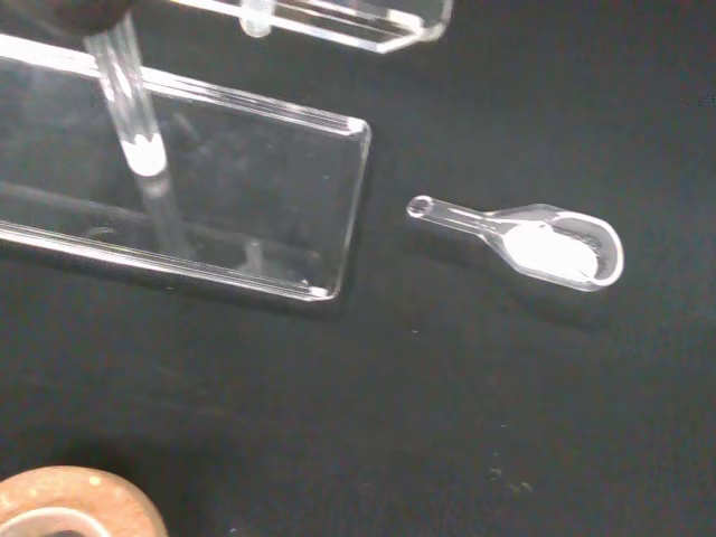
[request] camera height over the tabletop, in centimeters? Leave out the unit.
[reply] 30.7
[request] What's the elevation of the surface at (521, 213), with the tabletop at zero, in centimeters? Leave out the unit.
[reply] 1.7
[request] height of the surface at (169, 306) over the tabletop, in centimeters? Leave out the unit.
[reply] 0.0
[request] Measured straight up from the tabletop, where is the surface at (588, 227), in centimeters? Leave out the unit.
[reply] 1.5
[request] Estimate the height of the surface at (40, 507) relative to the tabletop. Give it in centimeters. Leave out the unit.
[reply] 2.7
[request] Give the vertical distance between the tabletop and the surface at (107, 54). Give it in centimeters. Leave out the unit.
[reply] 9.4
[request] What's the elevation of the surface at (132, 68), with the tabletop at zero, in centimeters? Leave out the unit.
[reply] 8.4
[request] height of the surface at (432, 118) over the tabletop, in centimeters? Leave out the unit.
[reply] 0.0
